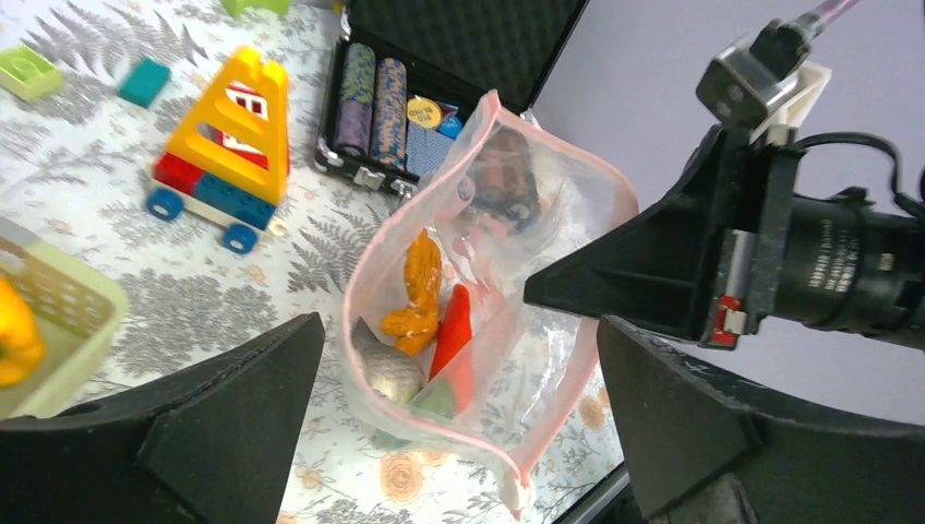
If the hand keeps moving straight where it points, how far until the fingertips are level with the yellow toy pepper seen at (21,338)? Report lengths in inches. 2.2 inches
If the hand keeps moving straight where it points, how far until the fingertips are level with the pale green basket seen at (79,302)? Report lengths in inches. 3.3 inches
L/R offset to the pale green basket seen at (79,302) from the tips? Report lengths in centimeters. 23.6 centimeters to the left
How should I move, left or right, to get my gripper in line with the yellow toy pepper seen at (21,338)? left
